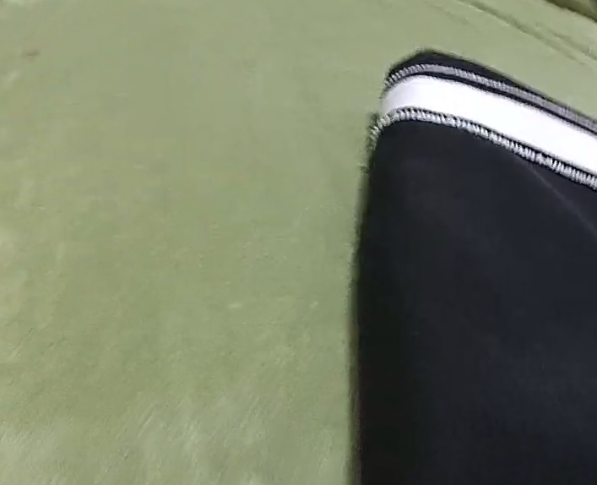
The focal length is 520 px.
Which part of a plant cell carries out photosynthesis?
The chloroplast
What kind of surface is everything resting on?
It's a soft, fuzzy green fabric, like a blanket.
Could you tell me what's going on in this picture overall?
A piece of dark cloth, edged with a white band and pale stitching, takes up the right side of the view. The rest is mostly a plush green fabric, which looks slightly blurry in places.
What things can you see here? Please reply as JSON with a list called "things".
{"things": ["black fabric item with a white band and stitched edging", "green fuzzy fabric surface"]}
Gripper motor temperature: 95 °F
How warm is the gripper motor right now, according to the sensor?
The gripper motor is at 95 °F.
What depth does the camera see the spot at (x=191, y=310) at?
approximately 156 millimetres
